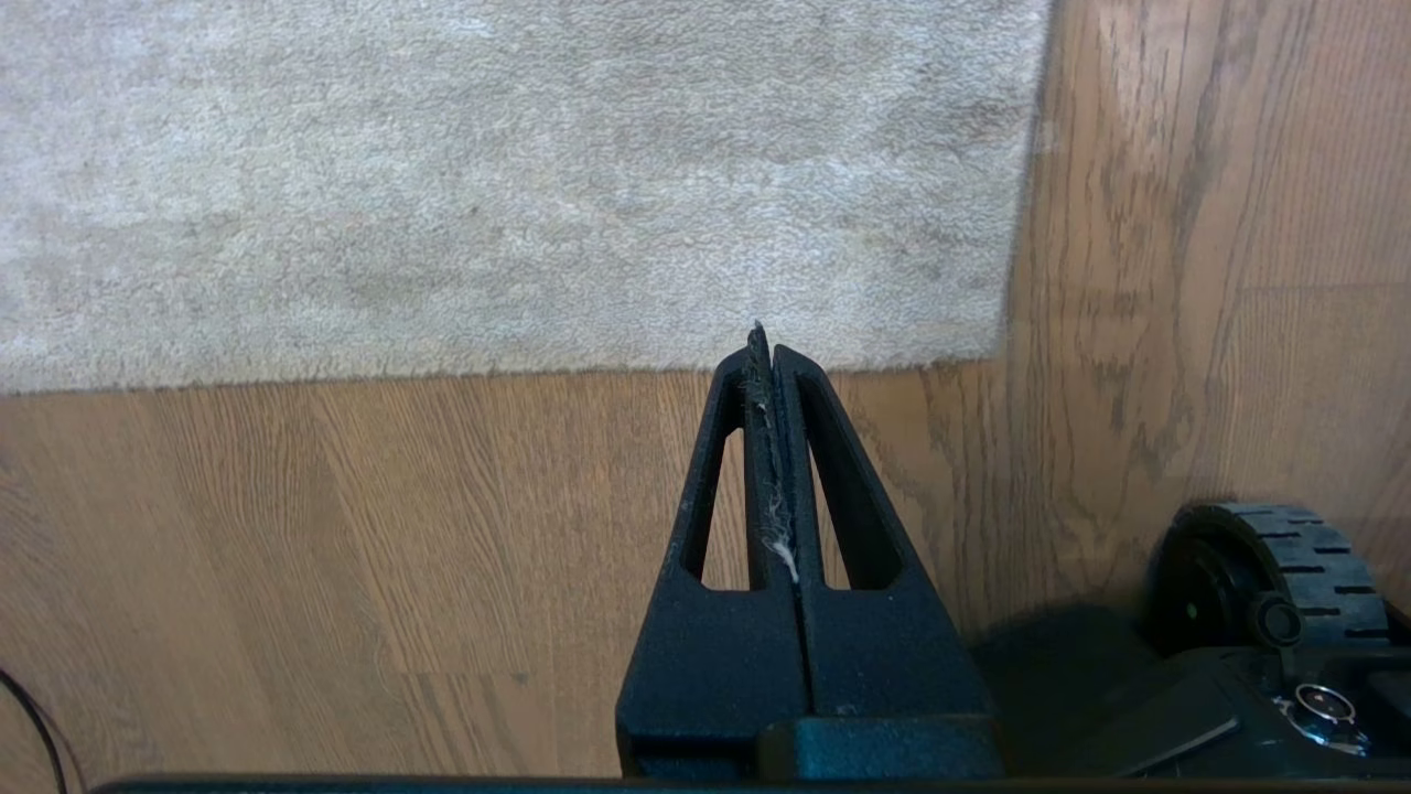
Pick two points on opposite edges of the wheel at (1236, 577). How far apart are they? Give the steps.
Real span ≈ 13.5 cm
Endpoints: (1152, 581), (1367, 571)
Span in pixels = √((1367 − 1152)² + (581 − 571)²) = 215 px
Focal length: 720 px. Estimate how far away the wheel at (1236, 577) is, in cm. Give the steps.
Distance = focal length × real span / span in pixels = 720 × 13.5 / 215 = 45.2 cm
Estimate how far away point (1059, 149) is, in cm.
42.9
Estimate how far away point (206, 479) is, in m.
0.557
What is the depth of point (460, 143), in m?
0.434
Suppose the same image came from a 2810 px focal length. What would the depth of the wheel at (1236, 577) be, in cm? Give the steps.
Distance = focal length × real span / span in pixels = 2810 × 13.5 / 215 = 176.4 cm
